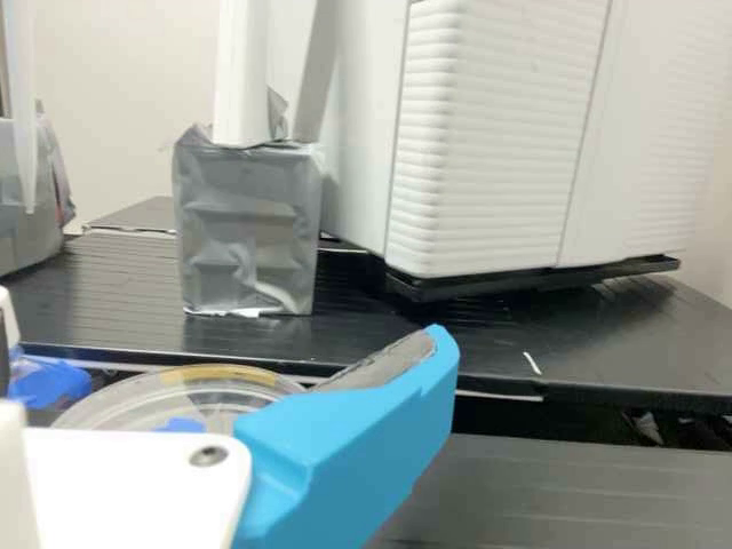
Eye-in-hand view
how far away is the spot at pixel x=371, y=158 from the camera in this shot ~0.351 meters.
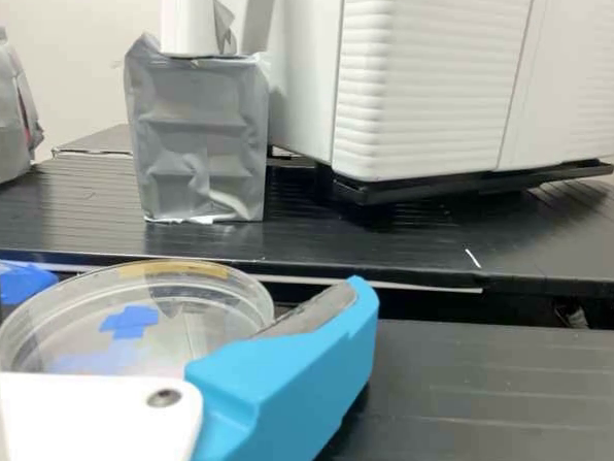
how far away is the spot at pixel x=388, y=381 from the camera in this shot ~0.164 meters.
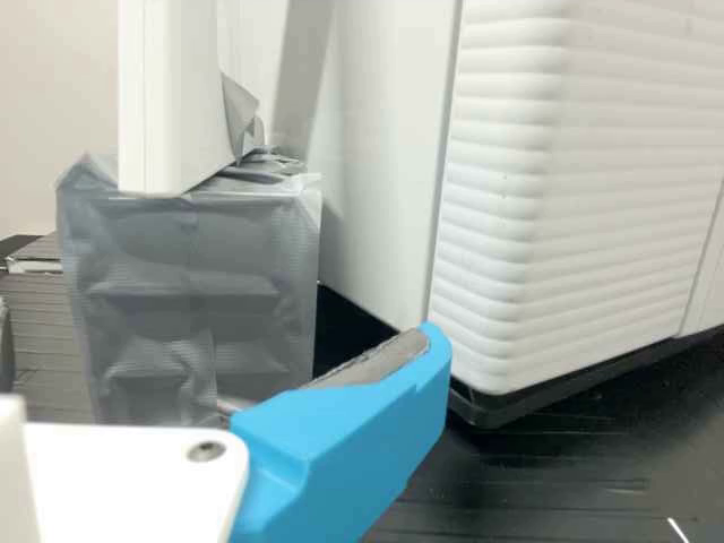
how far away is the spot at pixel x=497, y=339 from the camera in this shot ~0.182 meters.
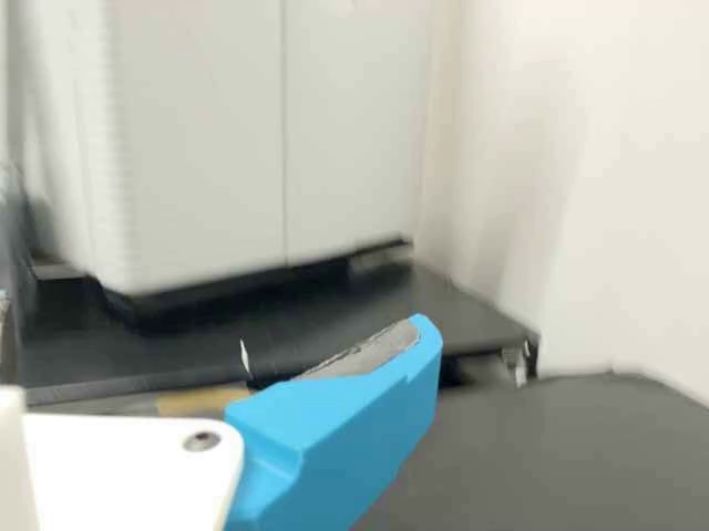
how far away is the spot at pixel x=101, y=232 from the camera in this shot ~0.310 meters.
